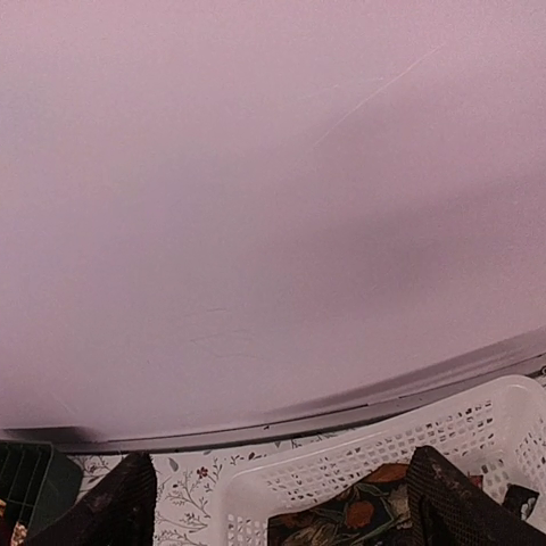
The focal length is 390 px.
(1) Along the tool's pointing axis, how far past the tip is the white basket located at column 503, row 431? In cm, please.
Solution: approx. 16.8cm
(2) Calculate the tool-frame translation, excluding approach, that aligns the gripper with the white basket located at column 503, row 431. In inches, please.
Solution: 9.4in to the right, 8.2in down
